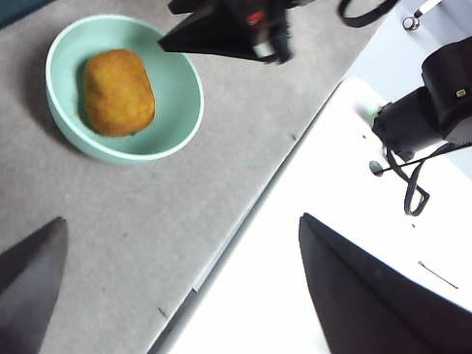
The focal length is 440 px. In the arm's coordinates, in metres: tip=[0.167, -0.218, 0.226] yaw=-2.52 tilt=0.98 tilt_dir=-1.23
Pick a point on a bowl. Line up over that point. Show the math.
Bowl: pixel (92, 36)
Spot straight below the gripper: (62, 328)
Error right in the image: about -0.015 m, ignoring height (the point only appears right of the landing spot because of the viewpoint)
Error up in the image: about 0.202 m
Image right, in the arm's axes = (cos(yaw), sin(yaw)) = (cos(-2.52), sin(-2.52)) = (-0.813, -0.582)
Image up, in the arm's axes = (-sin(yaw), cos(yaw)) = (0.582, -0.813)
Move = error right * image right + error up * image up = -0.015 * (-0.813, -0.582) + 0.202 * (0.582, -0.813) = (0.130, -0.155) m
Goal = tip + move = (0.167, -0.218) + (0.130, -0.155) = (0.297, -0.373) m
Distance to move = sqrt(0.130^2 + (-0.155)^2) = 0.202 m
Lined up already (within 0.02 m)? 0.202 >= 0.02, so no
